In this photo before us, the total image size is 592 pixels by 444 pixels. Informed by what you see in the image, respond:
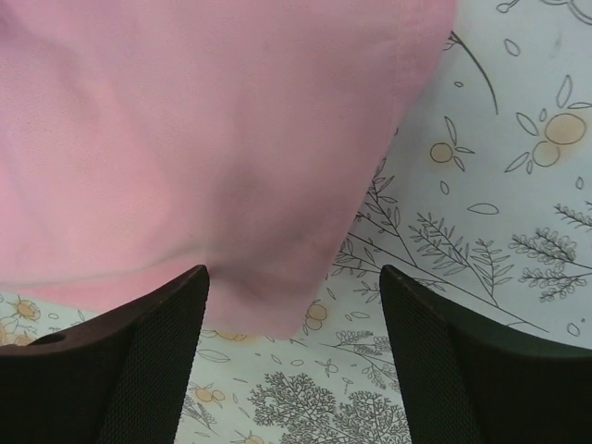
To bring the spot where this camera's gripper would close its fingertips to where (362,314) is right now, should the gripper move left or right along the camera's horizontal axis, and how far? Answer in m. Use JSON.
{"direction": "right", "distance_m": 0.034}

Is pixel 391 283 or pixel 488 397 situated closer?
pixel 488 397

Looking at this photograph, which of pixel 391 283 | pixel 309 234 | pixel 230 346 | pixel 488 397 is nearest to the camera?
pixel 488 397

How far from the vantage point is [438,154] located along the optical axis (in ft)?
0.473

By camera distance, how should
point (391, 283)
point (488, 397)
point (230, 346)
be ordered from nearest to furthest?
point (488, 397)
point (391, 283)
point (230, 346)

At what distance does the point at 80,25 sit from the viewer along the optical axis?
14.8 centimetres

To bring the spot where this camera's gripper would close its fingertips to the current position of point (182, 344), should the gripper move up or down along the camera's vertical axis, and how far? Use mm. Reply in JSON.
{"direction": "down", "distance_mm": 19}

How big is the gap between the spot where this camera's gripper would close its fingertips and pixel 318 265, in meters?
0.017

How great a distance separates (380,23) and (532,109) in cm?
6.3

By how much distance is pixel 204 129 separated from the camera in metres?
0.146

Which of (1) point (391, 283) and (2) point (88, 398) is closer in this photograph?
(2) point (88, 398)

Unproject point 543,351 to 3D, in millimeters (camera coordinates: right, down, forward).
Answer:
(44, 22, 64)

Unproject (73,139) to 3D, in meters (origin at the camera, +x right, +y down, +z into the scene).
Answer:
(-0.098, -0.038, 0.158)

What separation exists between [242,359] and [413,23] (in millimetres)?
188

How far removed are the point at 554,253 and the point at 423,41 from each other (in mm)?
100

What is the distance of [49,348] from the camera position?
0.066 metres

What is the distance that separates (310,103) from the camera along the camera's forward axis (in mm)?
139

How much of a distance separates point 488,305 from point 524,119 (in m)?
0.081

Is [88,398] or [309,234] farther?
[309,234]

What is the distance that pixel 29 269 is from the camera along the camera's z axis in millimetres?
176

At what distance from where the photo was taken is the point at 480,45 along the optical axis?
0.127 m

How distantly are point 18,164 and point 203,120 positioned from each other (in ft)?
0.296

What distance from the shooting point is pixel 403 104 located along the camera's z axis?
0.458 feet

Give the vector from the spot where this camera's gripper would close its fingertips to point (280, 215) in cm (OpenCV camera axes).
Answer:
(-0.5, -2.4, 0.1)

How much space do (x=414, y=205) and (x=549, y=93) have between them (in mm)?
61

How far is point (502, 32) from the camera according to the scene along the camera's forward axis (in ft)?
0.407

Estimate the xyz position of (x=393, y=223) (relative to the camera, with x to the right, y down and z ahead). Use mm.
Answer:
(43, -1, 159)
